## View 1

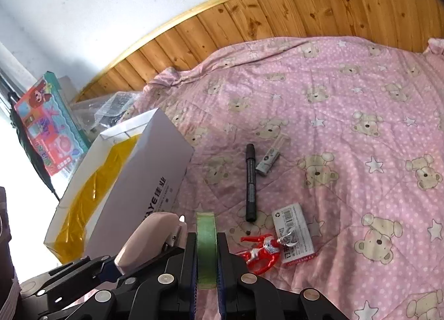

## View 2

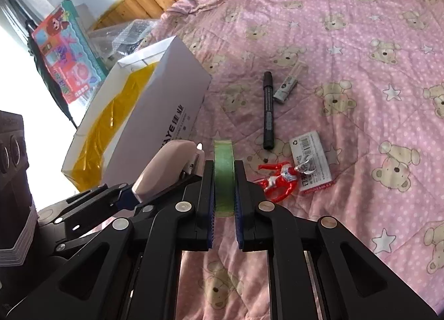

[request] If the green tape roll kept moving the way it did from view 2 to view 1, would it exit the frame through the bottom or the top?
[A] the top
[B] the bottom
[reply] [B]
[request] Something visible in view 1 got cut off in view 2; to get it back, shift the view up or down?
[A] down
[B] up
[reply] [B]
